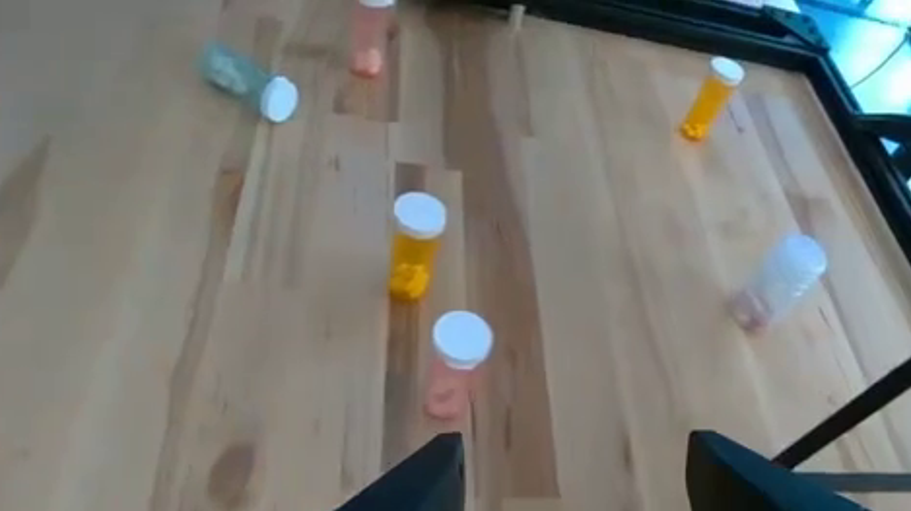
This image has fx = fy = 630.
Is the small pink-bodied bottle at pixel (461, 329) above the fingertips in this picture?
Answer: yes
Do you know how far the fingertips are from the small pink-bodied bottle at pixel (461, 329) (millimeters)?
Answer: 174
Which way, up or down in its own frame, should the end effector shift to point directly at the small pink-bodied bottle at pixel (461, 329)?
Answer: down
